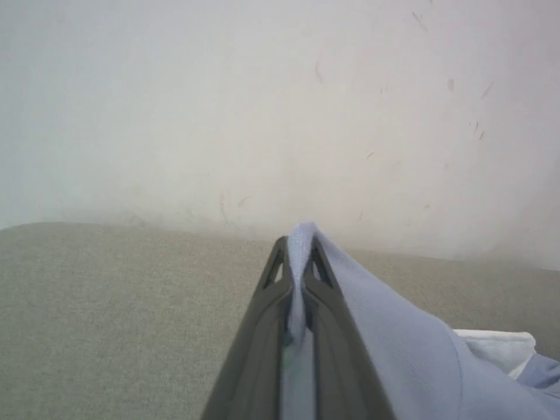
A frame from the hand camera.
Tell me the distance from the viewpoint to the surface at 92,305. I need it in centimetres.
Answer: around 30.5 cm
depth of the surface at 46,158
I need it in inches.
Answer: around 18.6 in
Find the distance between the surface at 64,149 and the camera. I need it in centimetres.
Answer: around 46.4 cm
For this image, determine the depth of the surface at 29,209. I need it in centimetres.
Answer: around 53.2 cm
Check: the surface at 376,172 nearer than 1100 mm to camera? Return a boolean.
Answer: true
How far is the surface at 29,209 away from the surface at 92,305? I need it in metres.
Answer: around 0.354 m
